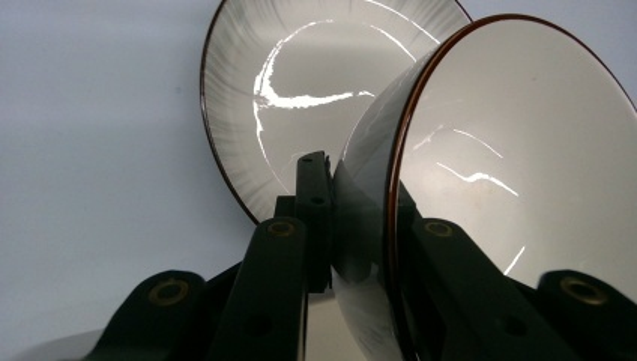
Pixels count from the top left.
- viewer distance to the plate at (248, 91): 6.6 inches
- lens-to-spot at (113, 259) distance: 5.7 inches
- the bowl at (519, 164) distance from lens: 5.7 inches
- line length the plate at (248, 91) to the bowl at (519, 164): 5.3 inches
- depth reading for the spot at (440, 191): 6.1 inches
